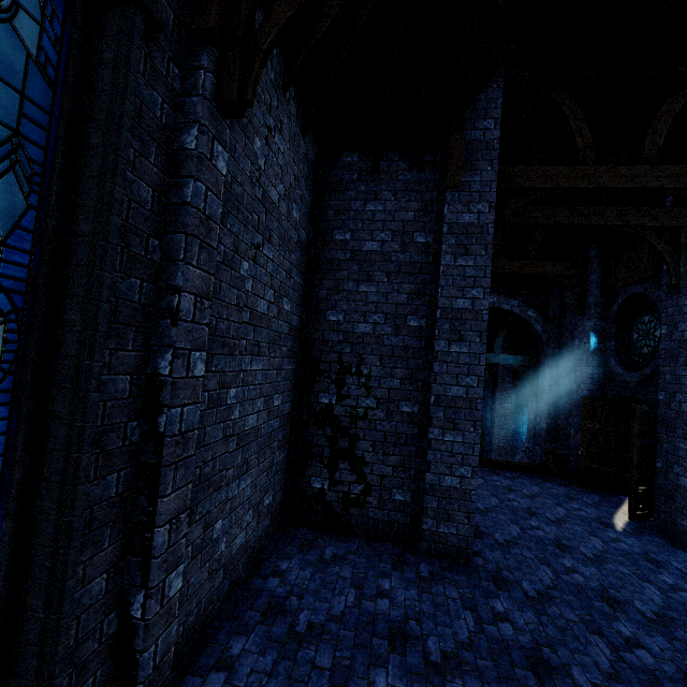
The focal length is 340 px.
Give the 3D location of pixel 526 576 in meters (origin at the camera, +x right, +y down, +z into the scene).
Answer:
(2.84, 3.62, 5.33)

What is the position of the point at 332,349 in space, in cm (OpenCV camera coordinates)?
(-21, 11, 645)

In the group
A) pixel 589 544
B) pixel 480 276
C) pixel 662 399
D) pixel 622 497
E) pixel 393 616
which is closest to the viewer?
pixel 393 616

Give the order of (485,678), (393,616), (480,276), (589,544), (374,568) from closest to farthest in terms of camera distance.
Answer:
1. (485,678)
2. (393,616)
3. (374,568)
4. (480,276)
5. (589,544)

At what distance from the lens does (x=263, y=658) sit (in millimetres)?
3496

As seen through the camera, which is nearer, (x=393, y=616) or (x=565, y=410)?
(x=393, y=616)

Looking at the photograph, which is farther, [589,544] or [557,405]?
[557,405]

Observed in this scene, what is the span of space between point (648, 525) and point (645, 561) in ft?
7.35

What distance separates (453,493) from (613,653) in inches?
94.9

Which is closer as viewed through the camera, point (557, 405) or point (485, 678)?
point (485, 678)

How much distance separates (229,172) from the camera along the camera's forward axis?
3549 mm

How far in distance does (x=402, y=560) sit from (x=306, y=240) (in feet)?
18.7

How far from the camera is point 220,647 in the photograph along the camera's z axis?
3.58 m

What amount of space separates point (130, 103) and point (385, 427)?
545cm

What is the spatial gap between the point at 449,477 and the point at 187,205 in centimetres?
535

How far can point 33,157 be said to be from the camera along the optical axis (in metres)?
2.12

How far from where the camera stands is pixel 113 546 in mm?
2678

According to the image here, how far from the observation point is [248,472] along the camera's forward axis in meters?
4.62

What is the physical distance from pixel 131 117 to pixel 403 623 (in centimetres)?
569

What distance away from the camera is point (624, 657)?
3912 mm

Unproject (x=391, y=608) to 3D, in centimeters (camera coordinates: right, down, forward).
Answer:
(61, 338, 438)

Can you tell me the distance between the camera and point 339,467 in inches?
247

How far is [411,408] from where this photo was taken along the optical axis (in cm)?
615
